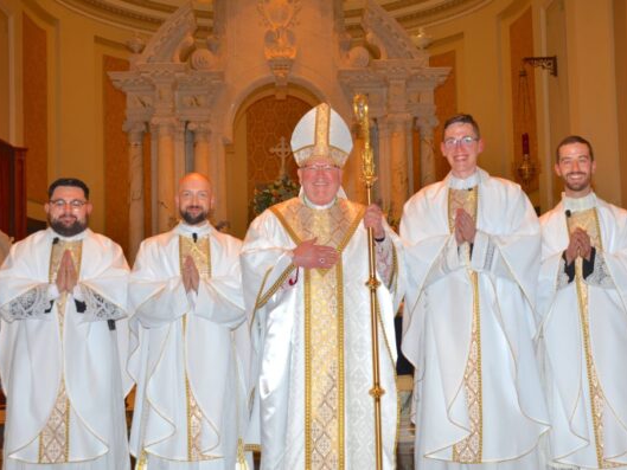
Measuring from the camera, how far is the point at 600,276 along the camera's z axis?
17.9 feet

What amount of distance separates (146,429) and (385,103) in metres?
7.76

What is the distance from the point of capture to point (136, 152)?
1276cm

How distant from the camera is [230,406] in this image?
6.00 metres

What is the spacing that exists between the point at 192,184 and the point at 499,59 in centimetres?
1035

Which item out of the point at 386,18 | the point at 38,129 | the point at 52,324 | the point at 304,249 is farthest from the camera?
the point at 38,129

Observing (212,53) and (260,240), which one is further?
(212,53)

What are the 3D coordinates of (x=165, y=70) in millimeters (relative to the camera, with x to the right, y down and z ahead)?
(-2125, -2363, 12220)

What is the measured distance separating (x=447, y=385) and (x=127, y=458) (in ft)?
8.06

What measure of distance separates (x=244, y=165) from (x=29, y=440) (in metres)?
9.30

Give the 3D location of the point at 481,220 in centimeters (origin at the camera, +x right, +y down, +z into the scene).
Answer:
(108, -9, 544)

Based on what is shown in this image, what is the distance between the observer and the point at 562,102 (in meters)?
12.8

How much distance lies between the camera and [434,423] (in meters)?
5.08

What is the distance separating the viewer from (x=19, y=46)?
14.2 meters

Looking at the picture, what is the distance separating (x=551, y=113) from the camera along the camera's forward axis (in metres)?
13.4

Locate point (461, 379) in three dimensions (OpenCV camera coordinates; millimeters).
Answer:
(894, 872, 5112)

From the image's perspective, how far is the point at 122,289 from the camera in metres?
5.94

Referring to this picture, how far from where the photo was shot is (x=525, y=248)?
206 inches

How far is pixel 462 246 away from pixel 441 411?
1033 mm

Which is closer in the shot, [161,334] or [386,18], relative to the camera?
[161,334]

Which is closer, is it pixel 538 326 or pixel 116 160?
pixel 538 326

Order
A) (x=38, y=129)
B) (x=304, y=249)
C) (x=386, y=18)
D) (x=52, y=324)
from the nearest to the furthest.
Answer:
(x=304, y=249), (x=52, y=324), (x=386, y=18), (x=38, y=129)

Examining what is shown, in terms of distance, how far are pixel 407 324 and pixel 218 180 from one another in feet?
24.0
